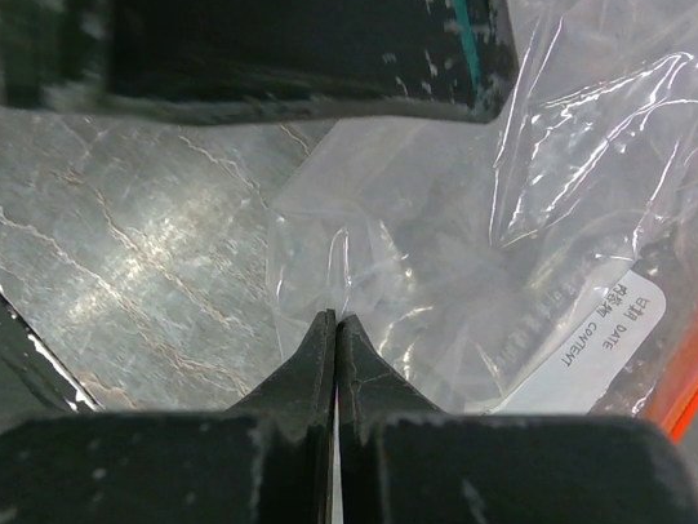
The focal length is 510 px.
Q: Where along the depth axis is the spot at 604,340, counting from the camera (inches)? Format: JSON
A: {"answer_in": 9.5}
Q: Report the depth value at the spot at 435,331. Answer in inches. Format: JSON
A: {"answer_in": 9.5}
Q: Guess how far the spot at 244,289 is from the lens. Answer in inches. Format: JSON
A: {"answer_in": 9.7}
